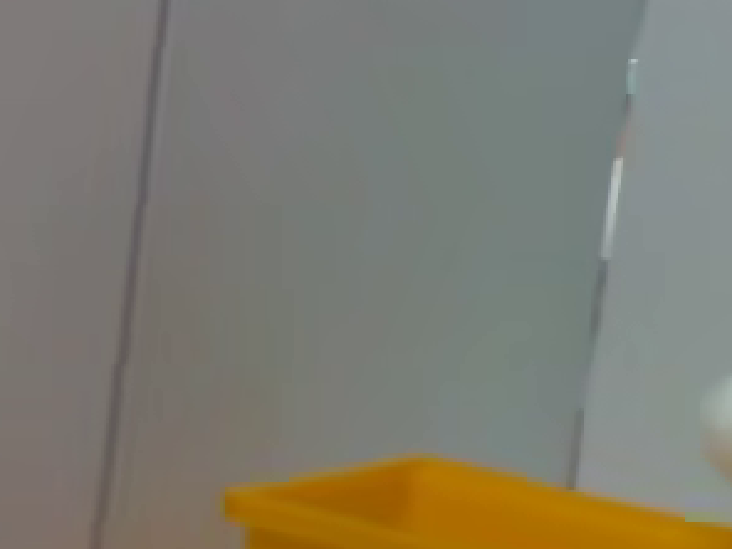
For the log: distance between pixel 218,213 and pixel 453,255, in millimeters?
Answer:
roughly 192 millimeters
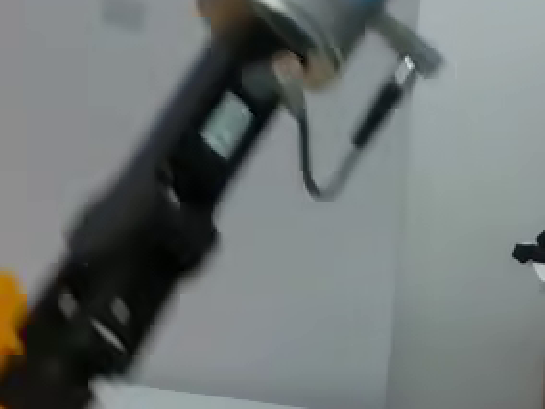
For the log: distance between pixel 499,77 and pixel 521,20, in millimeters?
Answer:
roughly 141 millimeters
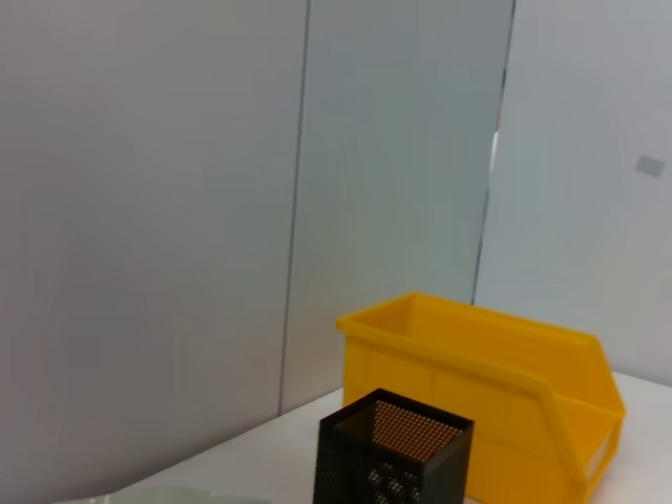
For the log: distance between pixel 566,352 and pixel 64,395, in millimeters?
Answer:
roughly 419 millimeters
